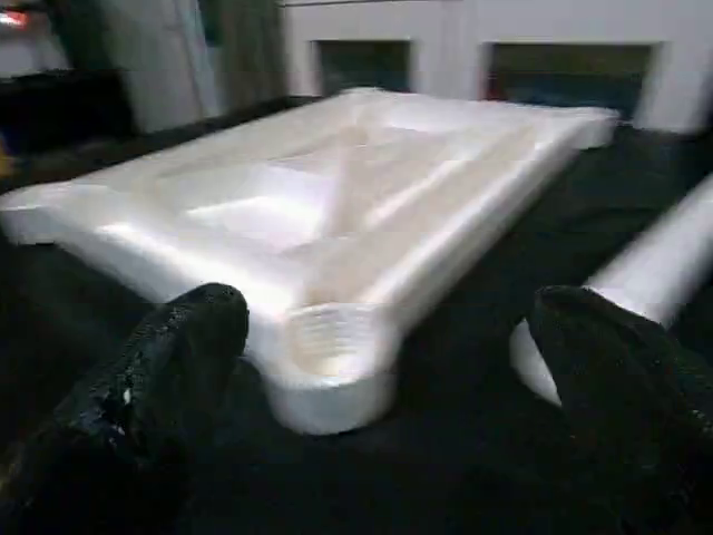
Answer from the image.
What's the 3D distance the point at (55, 460) to the point at (142, 376)? Use inches.
0.6
Find the real distance, not the image one, between the point at (197, 376) and the point at (179, 368). Use inches.
0.2
What distance is the point at (179, 368) from the camera at? Use inches.
2.9
Can you tell how far the point at (169, 337) is from the camera? Use inches.
2.9
How far does the camera sit from the point at (197, 376)? Use inches.
3.1
Depth of the point at (691, 441) from the viewer? Use inches.
2.4
Where along the depth axis is the point at (55, 460), counting from the camera? Use inches.
2.1
Please give distance of the point at (169, 337) from the point at (691, 441). Use inches.
3.1
